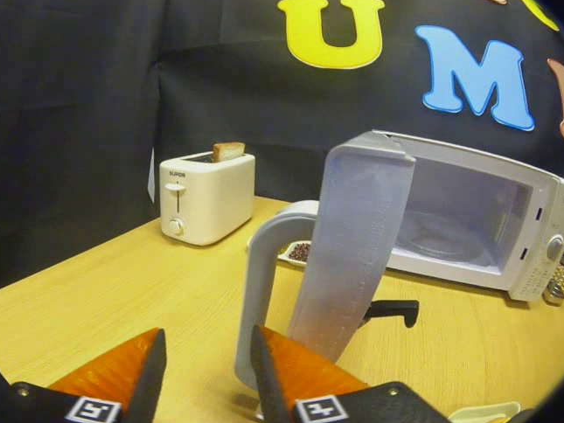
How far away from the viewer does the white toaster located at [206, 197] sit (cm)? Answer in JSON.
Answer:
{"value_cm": 46.4}
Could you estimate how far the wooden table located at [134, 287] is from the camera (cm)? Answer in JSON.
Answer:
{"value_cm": 35.7}
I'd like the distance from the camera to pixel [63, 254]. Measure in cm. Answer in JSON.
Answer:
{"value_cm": 63.6}
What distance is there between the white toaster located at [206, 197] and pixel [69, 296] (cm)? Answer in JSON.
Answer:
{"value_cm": 28.4}
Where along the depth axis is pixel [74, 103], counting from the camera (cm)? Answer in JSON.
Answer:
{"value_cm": 56.5}
